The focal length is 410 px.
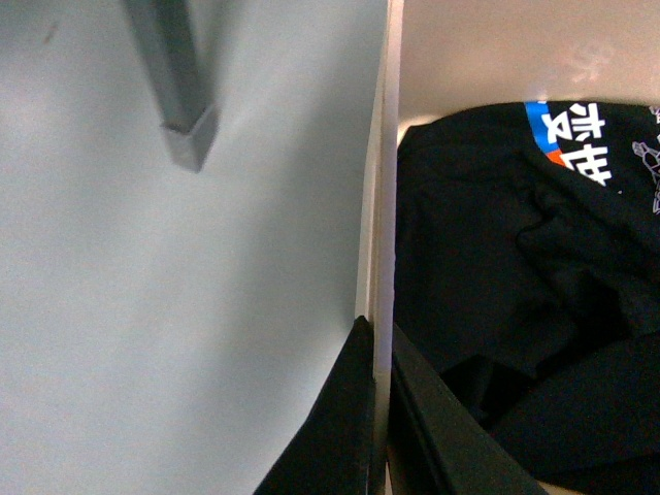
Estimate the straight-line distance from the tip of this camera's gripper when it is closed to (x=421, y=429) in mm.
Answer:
38

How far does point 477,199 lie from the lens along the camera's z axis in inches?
10.63

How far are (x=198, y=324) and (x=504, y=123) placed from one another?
0.980 feet

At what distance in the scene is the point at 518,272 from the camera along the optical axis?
262mm

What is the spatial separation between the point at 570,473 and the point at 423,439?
9.28 inches

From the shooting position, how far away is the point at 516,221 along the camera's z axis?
0.874ft

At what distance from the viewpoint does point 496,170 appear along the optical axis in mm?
269

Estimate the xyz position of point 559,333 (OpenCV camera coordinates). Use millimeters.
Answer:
(142, 50, 253)

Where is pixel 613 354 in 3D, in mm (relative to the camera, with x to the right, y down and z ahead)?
(170, 60, 245)

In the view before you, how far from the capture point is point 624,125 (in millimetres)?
260

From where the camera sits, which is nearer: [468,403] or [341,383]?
[341,383]

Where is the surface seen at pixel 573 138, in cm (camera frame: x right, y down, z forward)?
(15.8, -7.4, 26.4)

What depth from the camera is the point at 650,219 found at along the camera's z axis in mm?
251

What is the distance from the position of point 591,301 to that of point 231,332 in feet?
0.925

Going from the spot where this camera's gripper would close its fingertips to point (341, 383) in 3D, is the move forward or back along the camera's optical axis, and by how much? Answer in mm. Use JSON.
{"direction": "back", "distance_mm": 29}

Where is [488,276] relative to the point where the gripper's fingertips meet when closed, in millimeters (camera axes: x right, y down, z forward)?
(90, -4, 159)

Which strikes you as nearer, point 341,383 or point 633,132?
point 341,383

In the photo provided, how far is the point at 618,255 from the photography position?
256 mm

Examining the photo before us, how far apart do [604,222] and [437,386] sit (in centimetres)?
24.2

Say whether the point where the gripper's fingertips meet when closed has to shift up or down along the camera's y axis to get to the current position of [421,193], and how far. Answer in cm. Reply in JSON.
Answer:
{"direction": "up", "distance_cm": 5.8}

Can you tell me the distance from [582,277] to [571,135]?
0.302 ft

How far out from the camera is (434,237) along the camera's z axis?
26.6 centimetres

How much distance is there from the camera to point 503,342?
0.252m

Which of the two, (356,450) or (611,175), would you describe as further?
(611,175)

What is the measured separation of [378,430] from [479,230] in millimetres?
216
